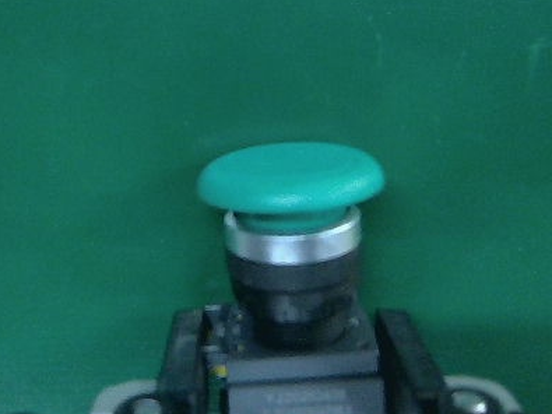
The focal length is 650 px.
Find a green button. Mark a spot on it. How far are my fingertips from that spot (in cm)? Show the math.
Where the fingertips would meet: pixel (289, 348), depth ≈ 16.0 cm
Green button: pixel (287, 188), depth ≈ 13.0 cm
Ahead = object depth - fingertip depth = 13.0 - 16.0 = -3.0 cm
Right of the fingertips ≈ -0.3 cm
Down from the fingertips ≈ -4.3 cm
Distance = sqrt(ahead^2 + right^2 + down^2) = sqrt((-3.0)^2 + (-0.3)^2 + (-4.3)^2) = 5.3 cm
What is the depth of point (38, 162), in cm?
14.7
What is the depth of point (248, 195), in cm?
13.1
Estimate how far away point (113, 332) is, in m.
0.153
